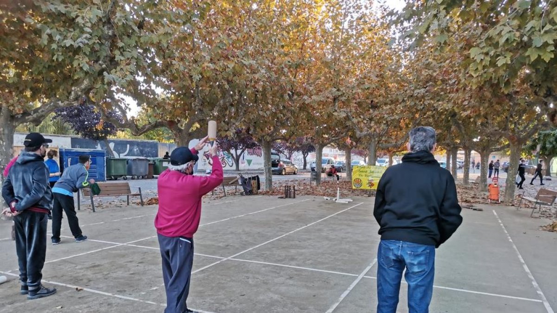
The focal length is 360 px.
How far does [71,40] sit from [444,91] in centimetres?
1091

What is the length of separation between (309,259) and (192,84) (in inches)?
279

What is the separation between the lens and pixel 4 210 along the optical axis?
4.24m

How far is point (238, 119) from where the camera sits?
1352cm

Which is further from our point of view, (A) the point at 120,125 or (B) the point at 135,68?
(A) the point at 120,125

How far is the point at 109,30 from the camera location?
25.1 feet

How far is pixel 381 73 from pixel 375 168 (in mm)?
4018

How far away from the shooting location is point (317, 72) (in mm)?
15984

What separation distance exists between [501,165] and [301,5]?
58.7m

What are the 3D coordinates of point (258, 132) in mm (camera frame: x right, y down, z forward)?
(-875, -1046, 15781)

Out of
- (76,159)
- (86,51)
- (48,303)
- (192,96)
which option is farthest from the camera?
(76,159)

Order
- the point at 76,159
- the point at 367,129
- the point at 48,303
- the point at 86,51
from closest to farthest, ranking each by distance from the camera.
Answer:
the point at 48,303 < the point at 86,51 < the point at 367,129 < the point at 76,159

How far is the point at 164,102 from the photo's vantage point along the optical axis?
12.0 metres

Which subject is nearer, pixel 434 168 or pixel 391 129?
pixel 434 168

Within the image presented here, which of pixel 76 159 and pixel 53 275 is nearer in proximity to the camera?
pixel 53 275

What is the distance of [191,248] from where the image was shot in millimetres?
3428

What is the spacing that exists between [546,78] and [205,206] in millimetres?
9988

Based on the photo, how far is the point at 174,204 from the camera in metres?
3.36

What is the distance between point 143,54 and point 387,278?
798 centimetres

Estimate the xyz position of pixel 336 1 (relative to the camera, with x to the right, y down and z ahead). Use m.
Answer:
(2.42, -6.44, 15.13)

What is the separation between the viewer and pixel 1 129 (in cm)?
945

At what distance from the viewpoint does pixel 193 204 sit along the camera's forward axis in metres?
3.40

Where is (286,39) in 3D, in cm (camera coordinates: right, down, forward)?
(29, -444, 1381)
